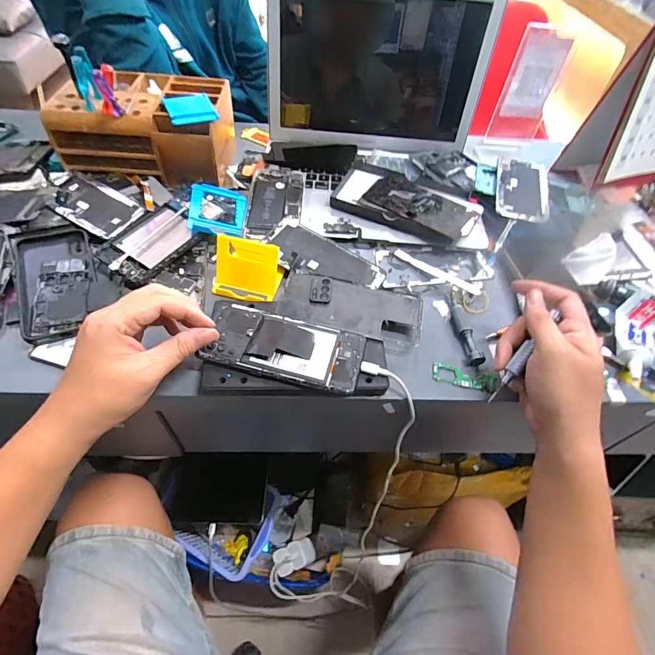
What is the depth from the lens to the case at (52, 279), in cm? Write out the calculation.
Opposite edges: (52, 229), (52, 340)
Real span across the line of sight ≈ 12.2 cm
Apparent span = 340 - 229 = 111 px
Focal length ≈ 390 px
Distance from the camera = focal length * real span / apparent span = 390 * 12.2 / 111 = 42.9 cm
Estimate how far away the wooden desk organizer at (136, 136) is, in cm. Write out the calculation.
Opposite edges: (40, 118), (234, 135)
Real span across the line of sight ≈ 27.5 cm
Apparent span = sqrt((234 - 40)^2 + (135 - 118)^2) = 195 px
Distance from the camera = focal length * real span / apparent span = 390 * 27.5 / 195 = 55.0 cm
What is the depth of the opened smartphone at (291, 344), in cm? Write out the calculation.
Opposite edges: (199, 350), (355, 387)
Real span across the line of sight ≈ 15.9 cm
Apparent span = sqrt((355 - 199)^2 + (387 - 350)^2) = 160 px
Distance from the camera = focal length * real span / apparent span = 390 * 15.9 / 160 = 38.8 cm
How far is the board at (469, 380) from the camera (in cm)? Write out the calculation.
Opposite edges: (432, 371), (497, 385)
Real span across the line of sight ≈ 7.0 cm
Apparent span = sqrt((497 - 432)^2 + (385 - 371)^2) = 66 px
Distance from the camera = focal length * real span / apparent span = 390 * 7.0 / 66 = 41.4 cm
